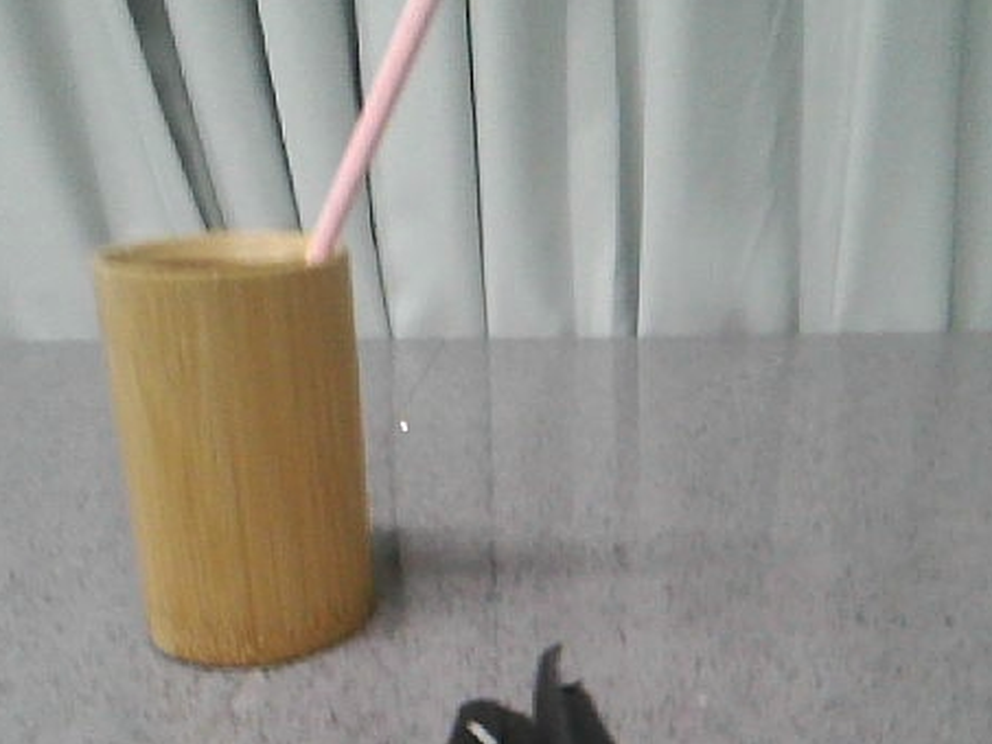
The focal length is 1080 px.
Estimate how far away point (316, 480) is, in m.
0.348
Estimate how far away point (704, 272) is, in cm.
74.3
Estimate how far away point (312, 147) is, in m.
0.741
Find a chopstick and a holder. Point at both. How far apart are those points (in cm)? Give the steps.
Chopstick: pixel (371, 114), depth ≈ 32.2 cm
Holder: pixel (237, 449), depth ≈ 33.3 cm
Difference across the image ≈ 10.8 cm
Depth difference = 33.3 - 32.2 = 1.1 cm
Straight-line distance = √(difference across the image² + depth difference²) = √(10.8² + 1.1²) = 10.9 cm
